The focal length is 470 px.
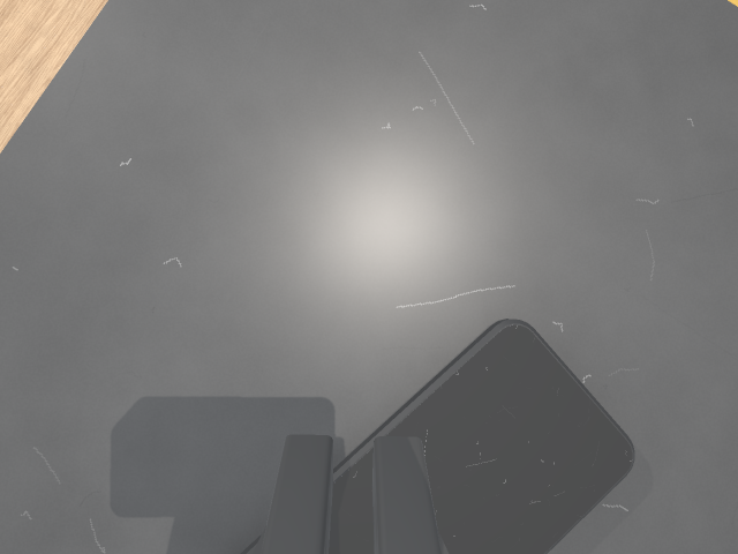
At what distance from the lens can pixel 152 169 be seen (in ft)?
0.543

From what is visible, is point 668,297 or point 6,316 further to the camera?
point 668,297

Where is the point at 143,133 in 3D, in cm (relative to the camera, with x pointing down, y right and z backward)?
(-5.2, -8.2, -16.6)

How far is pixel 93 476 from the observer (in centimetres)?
15.7

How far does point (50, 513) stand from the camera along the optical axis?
0.155 meters

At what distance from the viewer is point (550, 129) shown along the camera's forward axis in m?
0.180

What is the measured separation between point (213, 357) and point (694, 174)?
0.634 feet

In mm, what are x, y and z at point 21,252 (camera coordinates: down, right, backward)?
(-9, -122, -159)

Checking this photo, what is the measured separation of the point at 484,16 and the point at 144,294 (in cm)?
16.4

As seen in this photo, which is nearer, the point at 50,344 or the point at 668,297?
the point at 50,344

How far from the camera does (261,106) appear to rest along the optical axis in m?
0.171

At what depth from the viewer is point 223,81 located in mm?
170

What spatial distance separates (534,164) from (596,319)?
0.062 metres

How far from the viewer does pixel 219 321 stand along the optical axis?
0.538 ft

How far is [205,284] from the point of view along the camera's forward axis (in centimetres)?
16.4

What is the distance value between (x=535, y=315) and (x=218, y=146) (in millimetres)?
132

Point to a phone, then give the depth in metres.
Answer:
(495, 450), 0.161 metres
